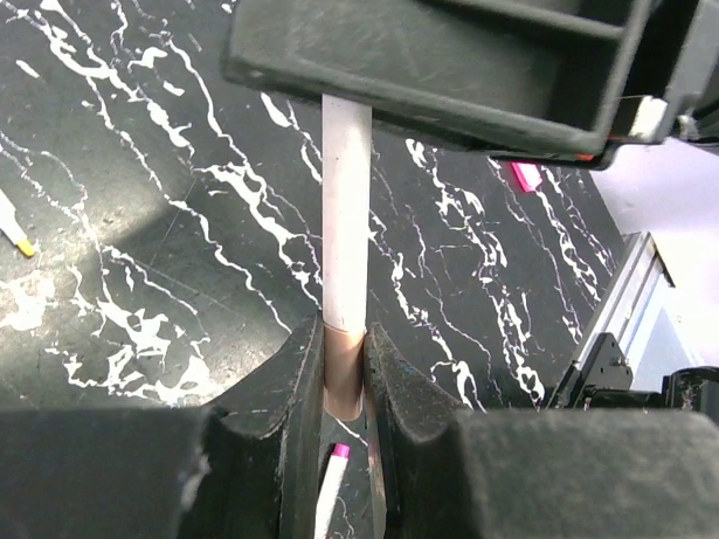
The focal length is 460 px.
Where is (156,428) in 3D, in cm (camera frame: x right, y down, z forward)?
(-1.5, 1.2, 3.3)

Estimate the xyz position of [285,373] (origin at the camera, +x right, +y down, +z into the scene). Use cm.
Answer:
(-1.6, 2.2, 9.7)

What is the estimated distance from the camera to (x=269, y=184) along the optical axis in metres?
0.286

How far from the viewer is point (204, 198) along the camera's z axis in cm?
25.9

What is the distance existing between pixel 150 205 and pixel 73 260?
1.85 inches

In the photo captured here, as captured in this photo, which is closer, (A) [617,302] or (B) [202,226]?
(B) [202,226]

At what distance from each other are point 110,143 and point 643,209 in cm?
60.6

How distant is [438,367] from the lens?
1.142ft

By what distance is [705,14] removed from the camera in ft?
0.328

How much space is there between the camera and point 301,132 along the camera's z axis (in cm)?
30.8

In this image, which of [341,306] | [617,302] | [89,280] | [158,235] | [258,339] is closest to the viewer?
[341,306]

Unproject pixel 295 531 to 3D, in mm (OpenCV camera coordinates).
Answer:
(-10, 42, 73)

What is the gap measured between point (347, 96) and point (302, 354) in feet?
0.193

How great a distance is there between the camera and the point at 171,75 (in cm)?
25.9

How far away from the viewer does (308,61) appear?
0.089 metres

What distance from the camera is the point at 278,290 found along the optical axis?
27.8 centimetres

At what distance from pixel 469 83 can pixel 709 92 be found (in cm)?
9.2

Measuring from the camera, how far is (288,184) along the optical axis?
29.4 centimetres

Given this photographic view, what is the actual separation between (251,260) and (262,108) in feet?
0.328

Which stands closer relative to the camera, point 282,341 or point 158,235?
point 158,235

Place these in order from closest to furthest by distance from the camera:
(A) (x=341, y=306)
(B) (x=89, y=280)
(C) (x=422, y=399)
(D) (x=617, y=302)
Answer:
(C) (x=422, y=399) < (A) (x=341, y=306) < (B) (x=89, y=280) < (D) (x=617, y=302)

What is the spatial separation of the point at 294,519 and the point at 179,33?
0.283 metres

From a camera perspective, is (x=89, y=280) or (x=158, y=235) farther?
(x=158, y=235)
